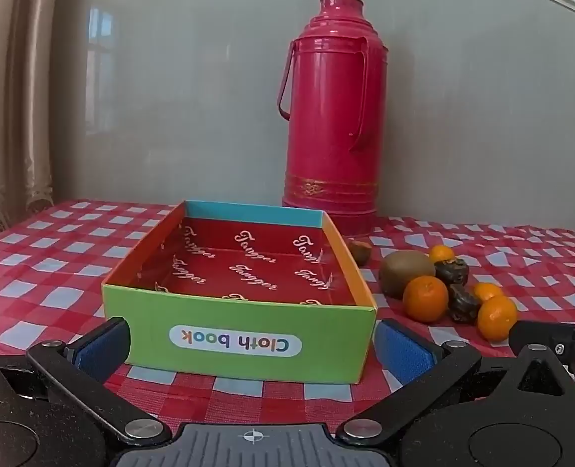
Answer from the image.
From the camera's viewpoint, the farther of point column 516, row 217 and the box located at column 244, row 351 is point column 516, row 217.
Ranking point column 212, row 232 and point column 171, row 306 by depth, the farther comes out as point column 212, row 232.
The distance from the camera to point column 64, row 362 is eight centimetres.
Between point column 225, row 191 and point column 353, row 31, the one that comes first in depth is point column 353, row 31.
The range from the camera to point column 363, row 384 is twenty-three centimetres.
